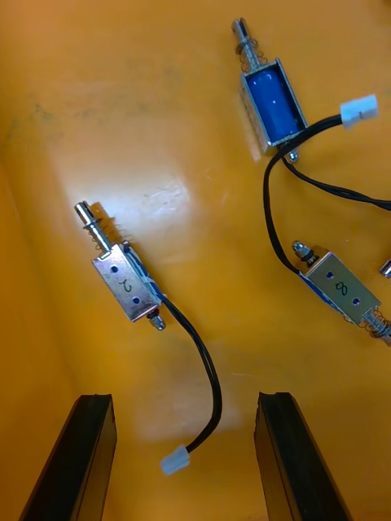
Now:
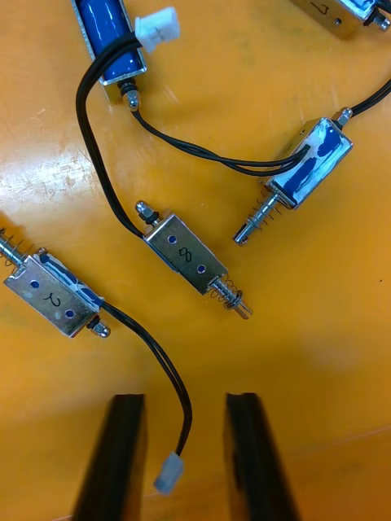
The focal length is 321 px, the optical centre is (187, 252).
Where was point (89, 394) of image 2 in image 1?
[240, 413]
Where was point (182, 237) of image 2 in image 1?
[339, 273]
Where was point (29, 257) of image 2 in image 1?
moved
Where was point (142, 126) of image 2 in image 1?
[294, 174]
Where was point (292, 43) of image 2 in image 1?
out of view
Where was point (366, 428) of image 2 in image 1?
out of view
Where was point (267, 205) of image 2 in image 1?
out of view
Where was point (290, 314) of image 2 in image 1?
out of view
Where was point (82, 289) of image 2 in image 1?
moved
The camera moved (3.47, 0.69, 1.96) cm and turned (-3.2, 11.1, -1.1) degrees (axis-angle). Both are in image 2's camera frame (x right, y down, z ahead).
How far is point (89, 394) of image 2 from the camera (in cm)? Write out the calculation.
Same point in image 1: (240, 413)
Lens distortion: small
Without the rotation = (240, 413) rotated by (3.2, -11.1, 1.1) degrees = (174, 390)
Disparity in x = 174 - 89 = 85 px
Pixels from centre = 174 - 187 = -13 px
Depth = (focal length × move right - pixels from centre × move ahead) / disparity = (321 × 3.47 - (-13) × 1.96) / 85 = (1113.87 - (-25.48)) / 85 = 1139.35 / 85 = 13.4 cm
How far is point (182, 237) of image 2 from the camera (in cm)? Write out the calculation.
Same point in image 1: (339, 273)
Lens distortion: small
Without the rotation = (339, 273) rotated by (3.2, -11.1, 1.1) degrees = (268, 256)
Disparity in x = 268 - 182 = 86 px
Pixels from centre = 268 - 187 = 81 px
Depth = (focal length × move right - pixels from centre × move ahead) / disparity = (321 × 3.47 - 81 × 1.96) / 86 = (1113.87 - 158.76) / 86 = 955.11 / 86 = 11.1 cm
